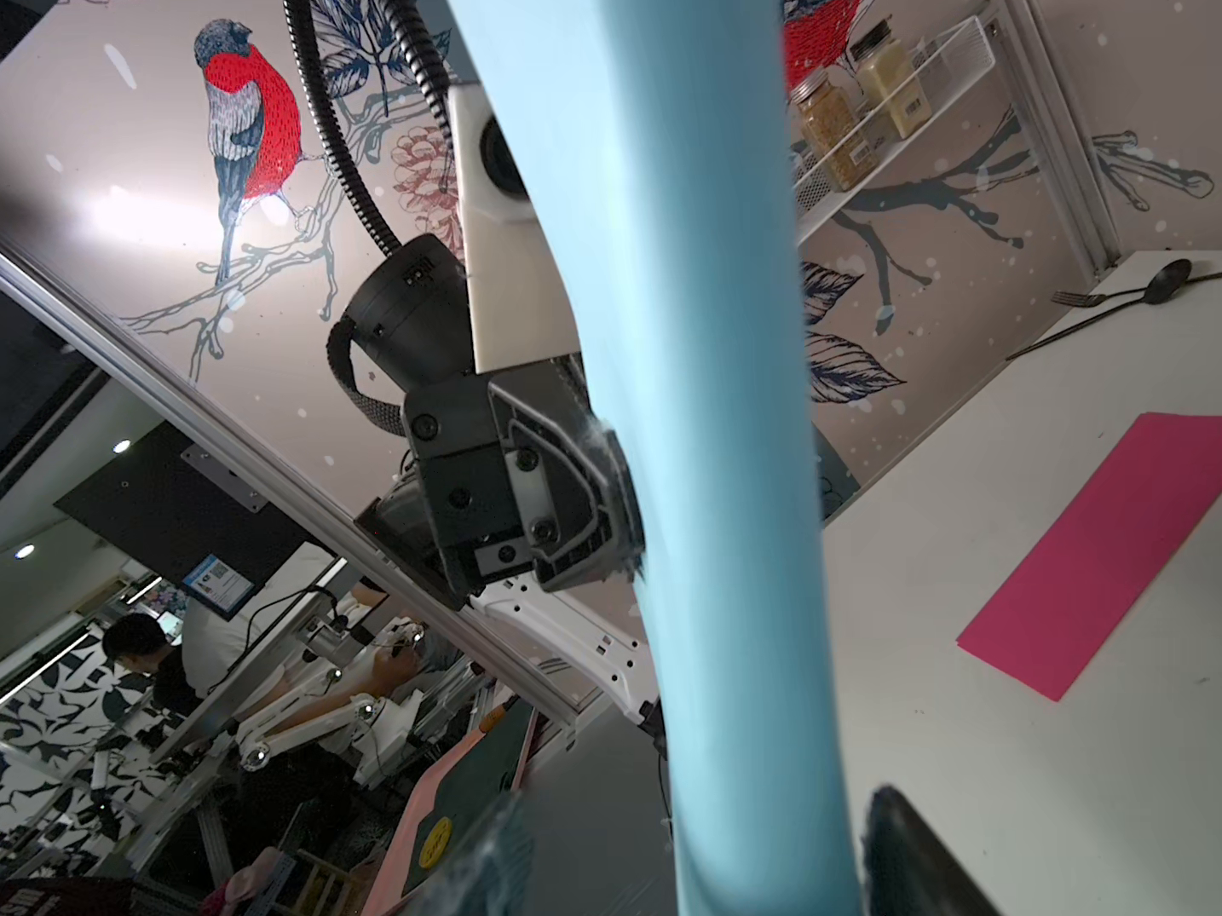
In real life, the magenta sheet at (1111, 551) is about 29.9 cm long.
